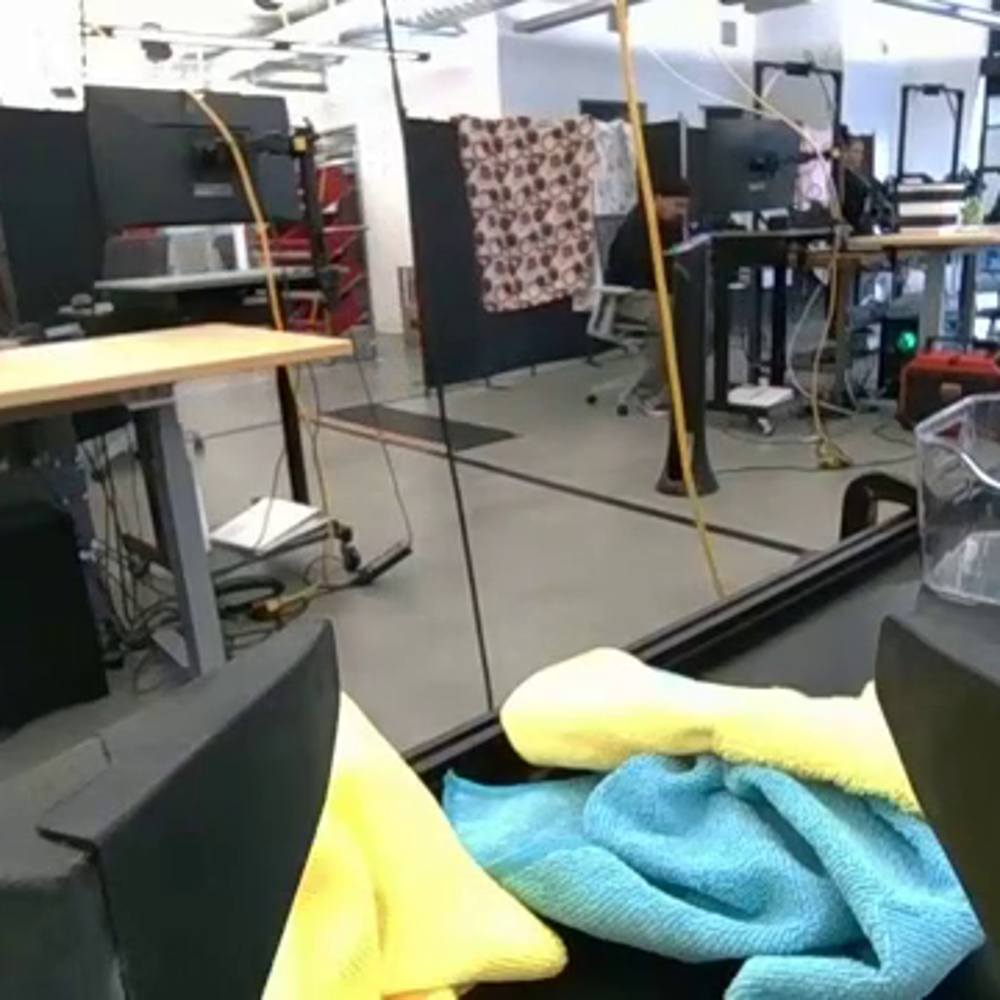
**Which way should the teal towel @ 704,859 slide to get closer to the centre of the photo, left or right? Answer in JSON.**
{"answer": "left"}

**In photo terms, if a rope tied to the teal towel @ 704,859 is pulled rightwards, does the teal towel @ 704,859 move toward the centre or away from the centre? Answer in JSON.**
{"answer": "away from the centre"}

